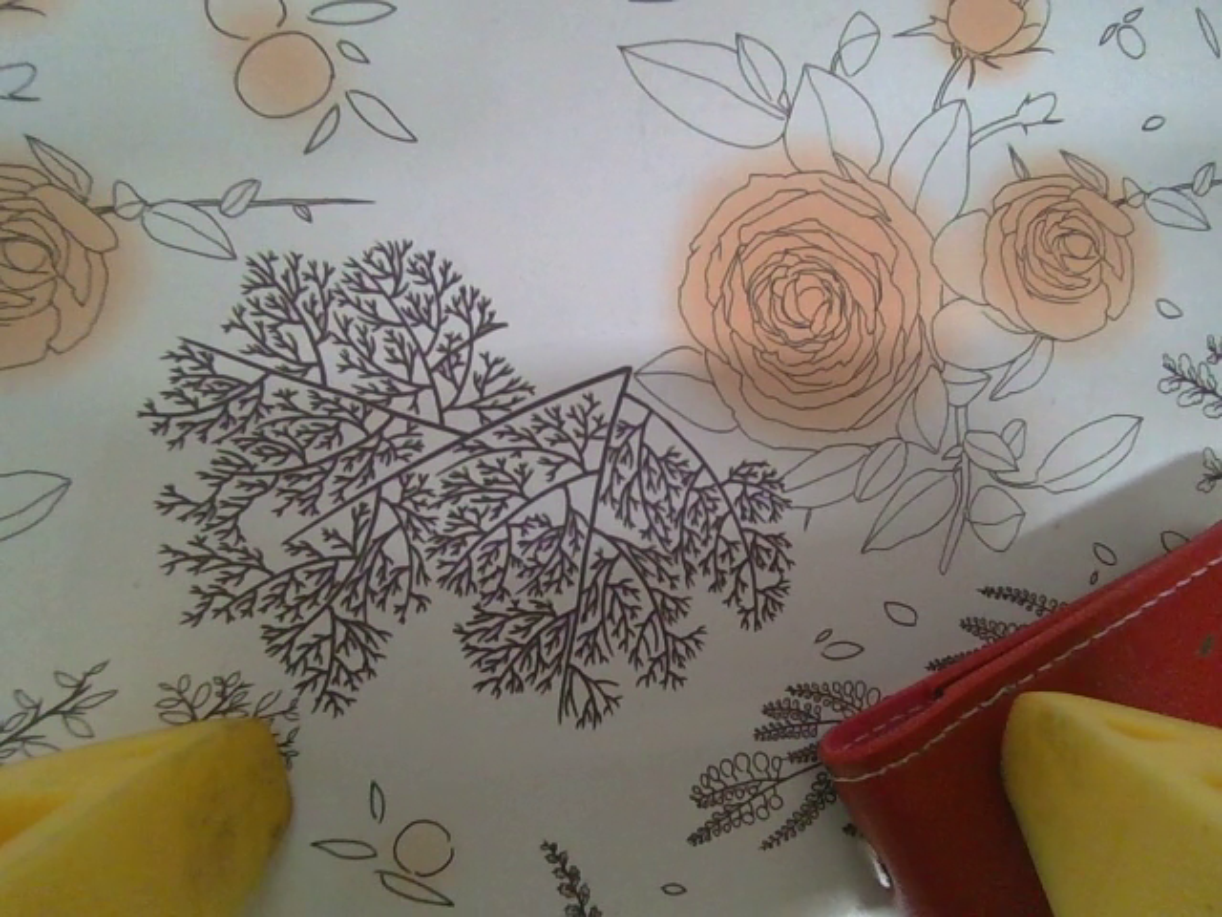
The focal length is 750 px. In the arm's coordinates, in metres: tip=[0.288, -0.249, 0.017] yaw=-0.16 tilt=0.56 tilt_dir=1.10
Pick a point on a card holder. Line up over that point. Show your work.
Card holder: pixel (991, 765)
Going straight down, the gripper lands at: (623, 720)
Offset right in the image ≈ 0.044 m
Offset up in the image ≈ -0.005 m
Image right, in the arm's axes = (cos(yaw), sin(yaw)) = (cos(-0.16), sin(-0.16)) = (0.987, -0.159)
Image up, in the arm's axes = (-sin(yaw), cos(yaw)) = (0.159, 0.987)
Move = offset right * image right + offset up * image up = 0.044 * (0.987, -0.159) + (-0.005) * (0.159, 0.987) = (0.043, -0.012) m
New position = tip + move = (0.288, -0.249) + (0.043, -0.012) = (0.331, -0.261) m
Distance to move = sqrt(0.043^2 + (-0.012)^2) = 0.045 m
Lined up before moving (within 0.02 m)? 0.045 >= 0.02, so no
